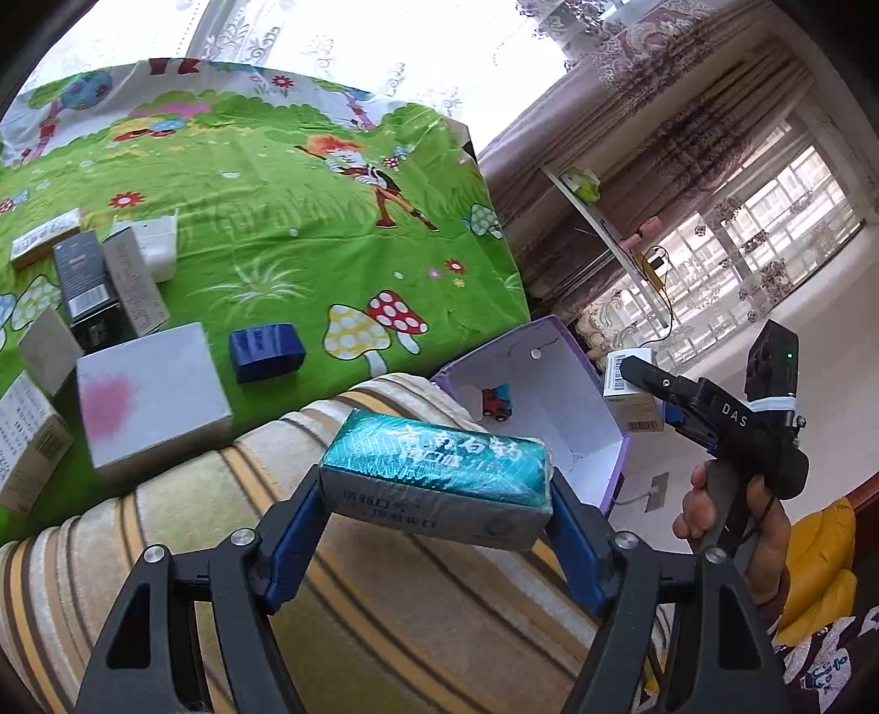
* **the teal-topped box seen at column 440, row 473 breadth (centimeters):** 3.4
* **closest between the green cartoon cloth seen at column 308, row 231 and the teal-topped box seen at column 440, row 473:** teal-topped box
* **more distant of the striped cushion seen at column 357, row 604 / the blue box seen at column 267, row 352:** blue box
